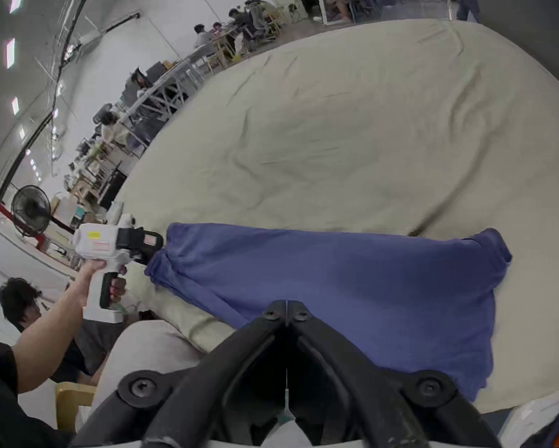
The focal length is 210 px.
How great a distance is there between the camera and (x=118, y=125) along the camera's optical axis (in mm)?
1823

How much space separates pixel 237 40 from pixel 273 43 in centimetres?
82.8

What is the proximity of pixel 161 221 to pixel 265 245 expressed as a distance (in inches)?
14.49

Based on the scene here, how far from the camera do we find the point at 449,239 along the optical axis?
0.196m

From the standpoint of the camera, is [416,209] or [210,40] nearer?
[416,209]

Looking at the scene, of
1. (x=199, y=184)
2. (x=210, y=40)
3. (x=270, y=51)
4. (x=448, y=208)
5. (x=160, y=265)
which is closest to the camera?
(x=448, y=208)

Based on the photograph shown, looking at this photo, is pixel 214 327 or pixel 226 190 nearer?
pixel 214 327

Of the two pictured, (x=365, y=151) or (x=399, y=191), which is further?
(x=365, y=151)

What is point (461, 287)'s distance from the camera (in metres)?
0.137

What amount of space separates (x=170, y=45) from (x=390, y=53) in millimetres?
9357

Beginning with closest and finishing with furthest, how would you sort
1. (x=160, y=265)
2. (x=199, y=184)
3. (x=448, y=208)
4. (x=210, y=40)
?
(x=448, y=208) → (x=160, y=265) → (x=199, y=184) → (x=210, y=40)

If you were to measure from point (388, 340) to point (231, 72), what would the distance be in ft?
4.750

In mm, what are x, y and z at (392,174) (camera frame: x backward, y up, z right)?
(-275, 72, 168)

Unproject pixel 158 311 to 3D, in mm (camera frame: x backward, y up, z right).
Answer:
(-360, -184, -250)

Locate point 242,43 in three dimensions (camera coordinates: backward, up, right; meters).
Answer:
(-3.343, 3.917, -0.842)

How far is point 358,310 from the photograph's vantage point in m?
0.192

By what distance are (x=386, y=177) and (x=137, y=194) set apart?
87.2cm

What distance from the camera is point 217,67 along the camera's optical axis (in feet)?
14.456

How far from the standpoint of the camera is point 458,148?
235 mm

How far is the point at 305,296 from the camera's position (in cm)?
24.1

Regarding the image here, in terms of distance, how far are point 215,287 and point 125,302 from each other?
1512 mm

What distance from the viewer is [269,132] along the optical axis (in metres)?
0.471

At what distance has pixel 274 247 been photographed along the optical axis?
29.1 cm
